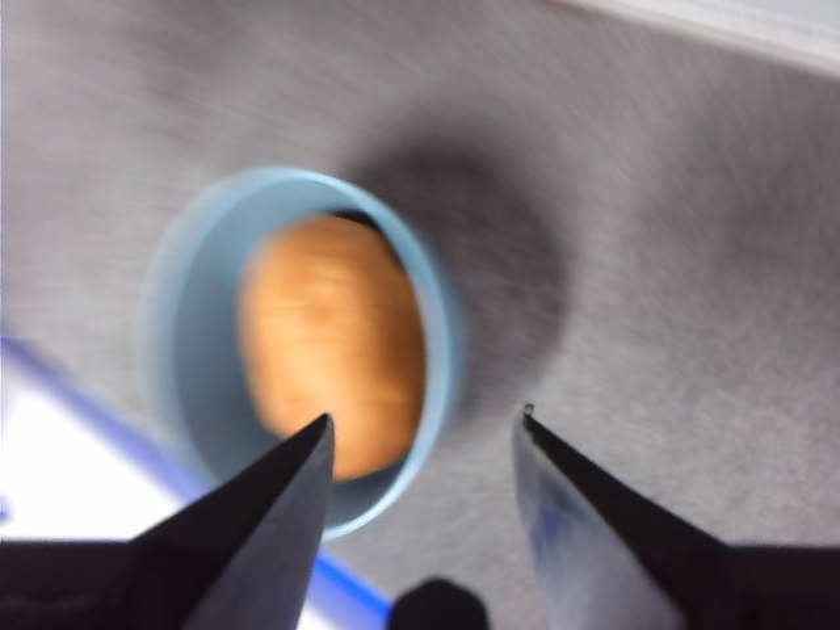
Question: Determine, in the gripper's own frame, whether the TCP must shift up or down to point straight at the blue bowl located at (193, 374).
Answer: You'd move down.

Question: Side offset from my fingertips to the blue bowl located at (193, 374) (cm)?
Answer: Roughly 9.1 cm left.

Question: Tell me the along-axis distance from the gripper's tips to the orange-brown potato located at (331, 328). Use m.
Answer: Roughly 0.053 m.

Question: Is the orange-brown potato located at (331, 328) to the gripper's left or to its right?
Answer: Should be left.

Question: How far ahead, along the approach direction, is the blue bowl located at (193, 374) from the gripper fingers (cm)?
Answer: About 9.0 cm, forward only.

